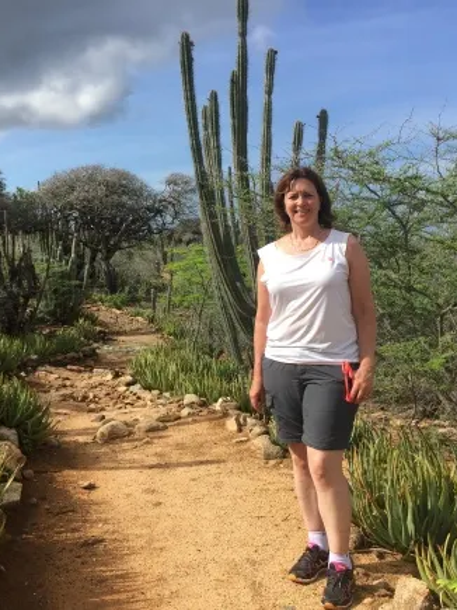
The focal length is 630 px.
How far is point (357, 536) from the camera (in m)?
3.467
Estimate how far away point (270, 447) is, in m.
5.312
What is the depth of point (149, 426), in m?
6.311
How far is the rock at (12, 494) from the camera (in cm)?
414.3
